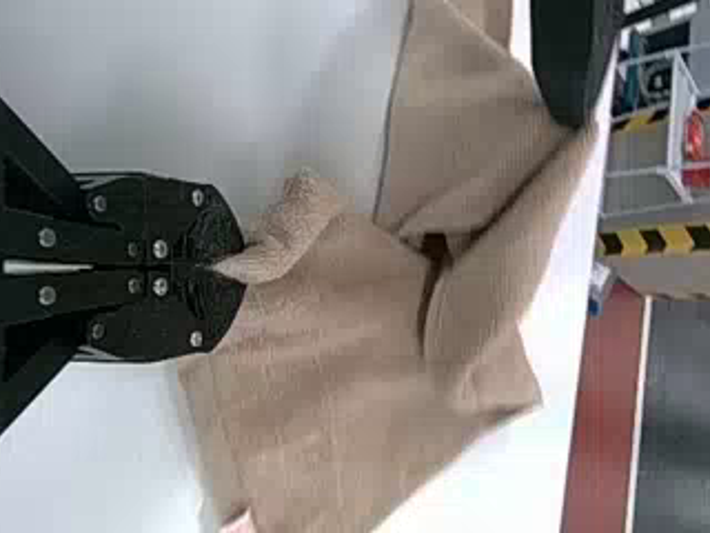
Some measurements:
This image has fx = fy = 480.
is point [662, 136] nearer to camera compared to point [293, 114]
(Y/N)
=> N
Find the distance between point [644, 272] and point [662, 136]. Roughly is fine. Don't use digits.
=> sixty-seven centimetres
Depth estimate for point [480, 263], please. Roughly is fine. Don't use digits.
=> twenty-five centimetres
